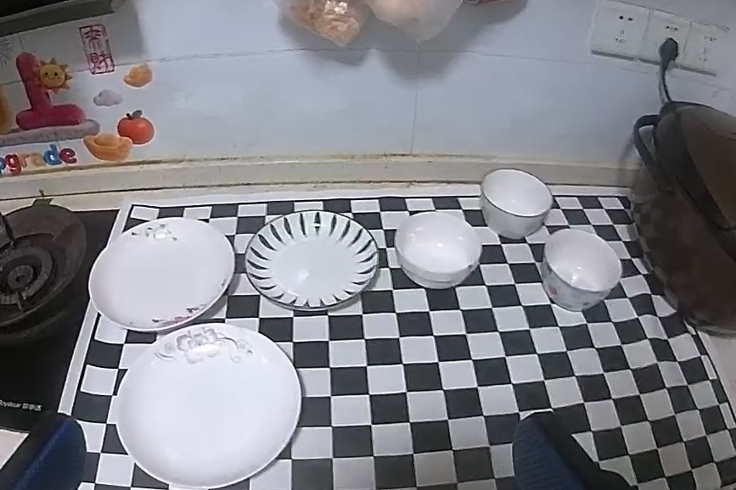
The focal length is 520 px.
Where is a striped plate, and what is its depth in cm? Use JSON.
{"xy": [311, 258], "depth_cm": 72.6}
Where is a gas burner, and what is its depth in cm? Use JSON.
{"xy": [8, 278], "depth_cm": 69.6}
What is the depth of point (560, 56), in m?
0.653
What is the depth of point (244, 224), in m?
0.782
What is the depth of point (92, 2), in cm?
53.4
